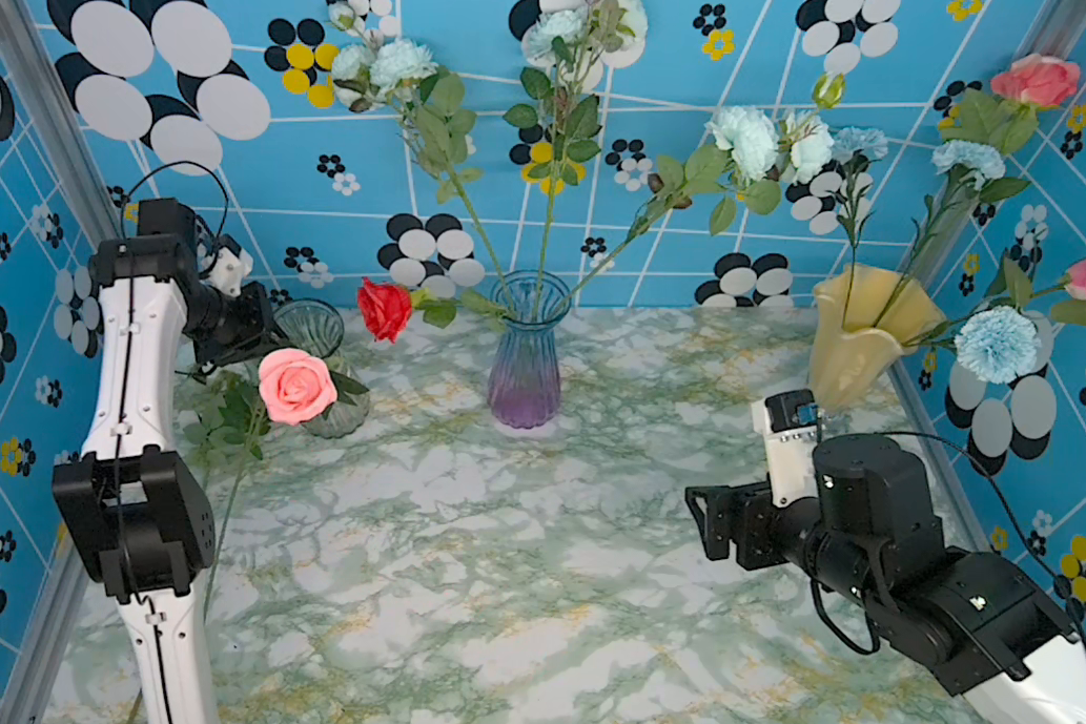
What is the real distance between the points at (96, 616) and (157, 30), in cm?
70.1
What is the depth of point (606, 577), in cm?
95.6
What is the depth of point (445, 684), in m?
0.872
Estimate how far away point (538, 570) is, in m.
0.962
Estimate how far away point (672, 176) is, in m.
0.816
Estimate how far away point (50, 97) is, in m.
0.946
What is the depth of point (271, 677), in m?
0.880
